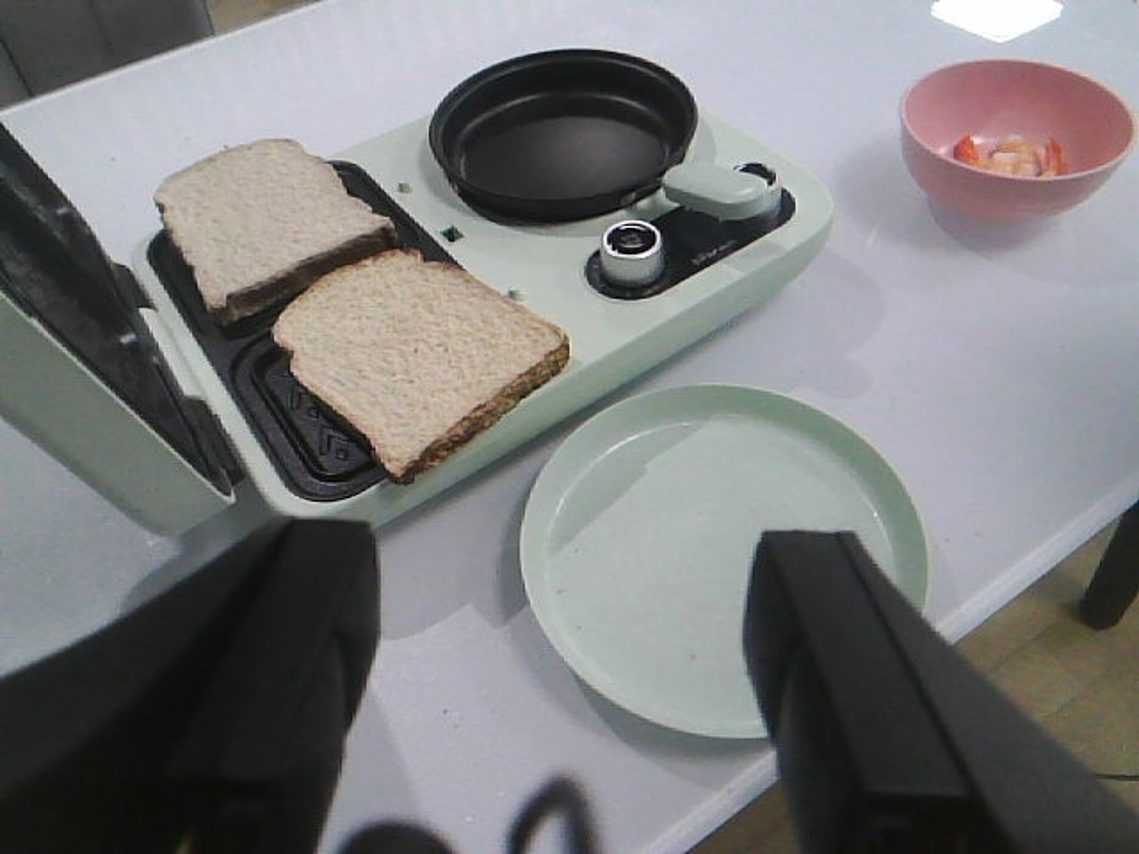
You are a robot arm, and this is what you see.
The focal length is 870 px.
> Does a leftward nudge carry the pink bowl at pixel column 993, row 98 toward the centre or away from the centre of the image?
Toward the centre.
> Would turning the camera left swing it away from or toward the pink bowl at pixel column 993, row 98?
Away from.
